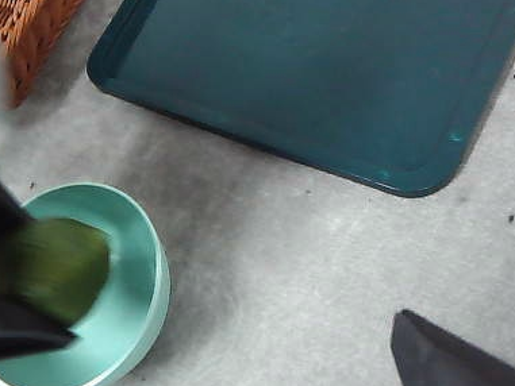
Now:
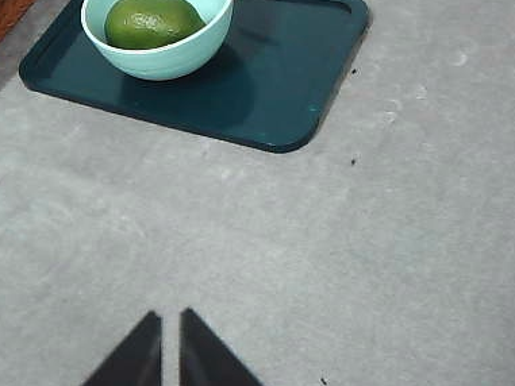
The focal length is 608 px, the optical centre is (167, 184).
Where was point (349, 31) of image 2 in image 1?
[512, 16]
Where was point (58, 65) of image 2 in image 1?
[133, 58]
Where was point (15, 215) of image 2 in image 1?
hidden
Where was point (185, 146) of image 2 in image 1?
[284, 180]
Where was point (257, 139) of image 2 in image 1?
[377, 180]
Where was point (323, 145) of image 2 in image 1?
[470, 189]
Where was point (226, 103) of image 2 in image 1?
[337, 121]
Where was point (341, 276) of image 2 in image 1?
out of view
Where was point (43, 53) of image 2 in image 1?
[116, 41]
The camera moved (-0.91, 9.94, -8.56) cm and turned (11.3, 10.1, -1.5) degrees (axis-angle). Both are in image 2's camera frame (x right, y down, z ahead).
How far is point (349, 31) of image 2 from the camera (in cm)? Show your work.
In image 1: (512, 16)
Lens distortion: small
Without the rotation = (512, 16) rotated by (-11.3, -10.1, 1.5) degrees = (376, 155)
Shift in y = 155 - 31 = 124 px
Pixels from centre = 155 - 184 = -29 px
Depth = (focal length * move down - pixels from centre * move ahead) / shift = (608 * 9.94 - (-29) * (-8.56)) / 124 = (6043.52 - 248.24) / 124 = 5795.28 / 124 = 46.7 cm
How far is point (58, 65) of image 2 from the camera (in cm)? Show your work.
In image 1: (133, 58)
Lens distortion: small
Without the rotation = (133, 58) rotated by (-11.3, -10.1, 1.5) degrees = (27, 176)
Shift in y = 176 - 65 = 111 px
Pixels from centre = 176 - 184 = -8 px
Depth = (focal length * move down - pixels from centre * move ahead) / shift = (608 * 9.94 - (-8) * (-8.56)) / 111 = (6043.52 - 68.48) / 111 = 5975.04 / 111 = 53.8 cm
